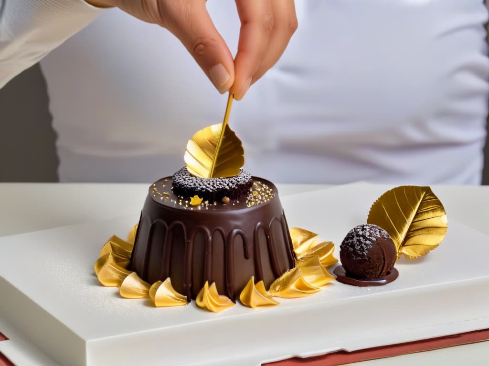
> What depth would a depth sensor at the camera report for the chocolate dome cake (mm)? Format: JSON
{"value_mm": 588}
> From this vantage point, how far off is the shimmering gold leaf @ (410, 218) (mm)? Format: JSON
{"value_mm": 659}
> What's the camera depth reading for the gold petal decoration @ (215, 150) (mm)? Format: JSON
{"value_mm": 629}
> camera distance: point (182, 230) less than point (372, 10)? Format: JSON
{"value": true}
